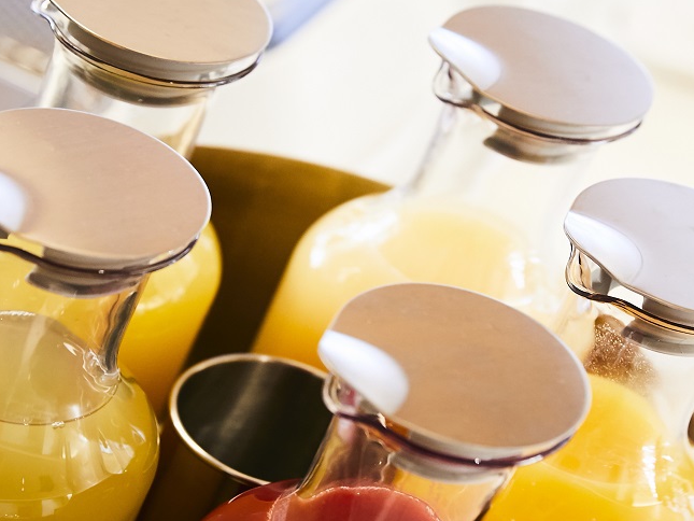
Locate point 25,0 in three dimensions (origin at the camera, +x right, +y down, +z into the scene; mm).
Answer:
(-211, -170, 886)

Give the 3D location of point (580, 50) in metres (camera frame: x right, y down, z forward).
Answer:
(0.06, -0.05, 0.34)

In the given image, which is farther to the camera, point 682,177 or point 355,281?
point 682,177

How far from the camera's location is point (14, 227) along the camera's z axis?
236 millimetres

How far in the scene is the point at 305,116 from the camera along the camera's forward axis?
78 centimetres

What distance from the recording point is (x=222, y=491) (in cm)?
32

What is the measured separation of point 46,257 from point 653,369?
0.46ft

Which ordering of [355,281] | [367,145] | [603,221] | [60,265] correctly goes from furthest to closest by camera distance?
1. [367,145]
2. [355,281]
3. [603,221]
4. [60,265]

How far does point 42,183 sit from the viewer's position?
0.25 meters

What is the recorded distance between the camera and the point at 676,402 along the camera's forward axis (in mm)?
315

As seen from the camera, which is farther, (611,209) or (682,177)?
(682,177)

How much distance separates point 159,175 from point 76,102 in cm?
8

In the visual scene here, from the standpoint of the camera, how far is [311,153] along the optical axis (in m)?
0.75

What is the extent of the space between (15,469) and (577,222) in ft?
0.42

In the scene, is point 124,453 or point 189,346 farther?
point 189,346

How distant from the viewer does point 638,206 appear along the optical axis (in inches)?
11.8

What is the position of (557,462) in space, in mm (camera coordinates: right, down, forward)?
(48, 46, 311)

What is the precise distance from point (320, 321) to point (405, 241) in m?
0.03

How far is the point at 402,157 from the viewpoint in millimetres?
695

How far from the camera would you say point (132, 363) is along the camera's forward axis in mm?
343

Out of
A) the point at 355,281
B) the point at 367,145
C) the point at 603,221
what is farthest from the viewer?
the point at 367,145

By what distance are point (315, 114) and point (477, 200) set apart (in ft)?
1.38

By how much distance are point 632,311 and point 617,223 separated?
0.8 inches
